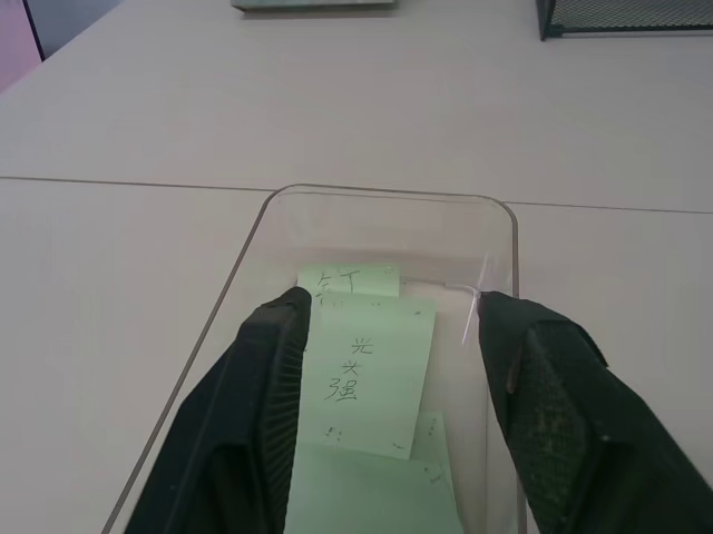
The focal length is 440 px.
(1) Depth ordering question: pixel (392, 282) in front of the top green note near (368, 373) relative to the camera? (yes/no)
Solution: no
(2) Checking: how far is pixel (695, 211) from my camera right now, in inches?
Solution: 9.2in
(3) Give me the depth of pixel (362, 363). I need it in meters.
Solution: 0.187m
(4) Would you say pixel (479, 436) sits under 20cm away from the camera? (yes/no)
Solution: yes
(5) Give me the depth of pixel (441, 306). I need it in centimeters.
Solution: 20.6cm
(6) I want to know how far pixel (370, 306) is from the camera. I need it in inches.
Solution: 8.1in
